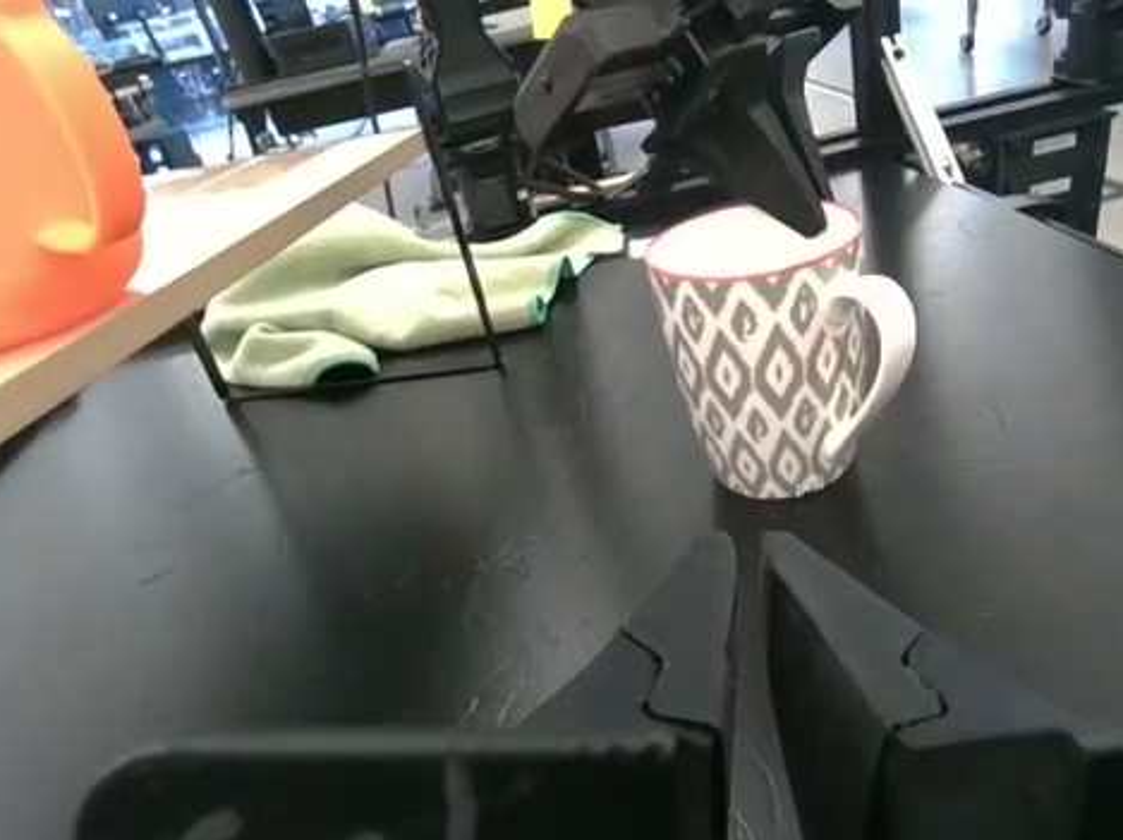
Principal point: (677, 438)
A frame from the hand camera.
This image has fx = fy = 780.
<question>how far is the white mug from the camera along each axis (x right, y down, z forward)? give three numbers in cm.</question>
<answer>[2.9, -5.1, 26.7]</answer>
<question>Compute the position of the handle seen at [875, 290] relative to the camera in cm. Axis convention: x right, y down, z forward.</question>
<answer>[7.0, -5.3, 27.5]</answer>
